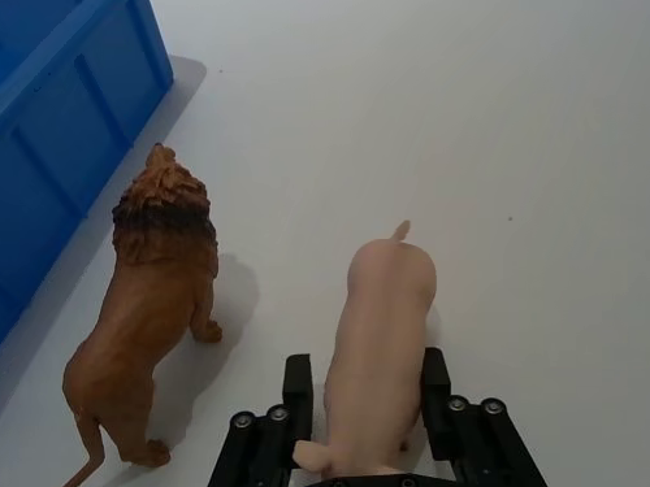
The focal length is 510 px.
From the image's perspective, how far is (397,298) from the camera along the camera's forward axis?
16.6 centimetres

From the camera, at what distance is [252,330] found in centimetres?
20.2

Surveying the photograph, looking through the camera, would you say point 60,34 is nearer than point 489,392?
No

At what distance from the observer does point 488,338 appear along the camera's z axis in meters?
0.193

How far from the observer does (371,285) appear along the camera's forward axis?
0.167 meters

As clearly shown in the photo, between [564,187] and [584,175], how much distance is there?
0.013m

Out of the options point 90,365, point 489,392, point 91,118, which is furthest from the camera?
point 91,118

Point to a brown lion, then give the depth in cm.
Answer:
(150, 318), 15.6 cm

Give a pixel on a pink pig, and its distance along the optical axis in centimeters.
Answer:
[384,305], 16.4 centimeters

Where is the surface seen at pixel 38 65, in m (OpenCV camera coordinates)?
(-0.106, -0.066, 0.193)

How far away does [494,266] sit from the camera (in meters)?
0.210

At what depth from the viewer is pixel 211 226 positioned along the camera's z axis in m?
0.170

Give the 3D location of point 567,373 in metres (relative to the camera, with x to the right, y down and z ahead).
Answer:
(0.088, 0.048, 0.182)

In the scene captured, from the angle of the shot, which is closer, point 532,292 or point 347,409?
point 347,409

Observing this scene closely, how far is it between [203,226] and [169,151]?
0.028m

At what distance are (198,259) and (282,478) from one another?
0.071 metres

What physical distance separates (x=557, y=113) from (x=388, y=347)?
17.6cm

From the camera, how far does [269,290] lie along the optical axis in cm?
21.2

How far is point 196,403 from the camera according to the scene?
0.186 meters
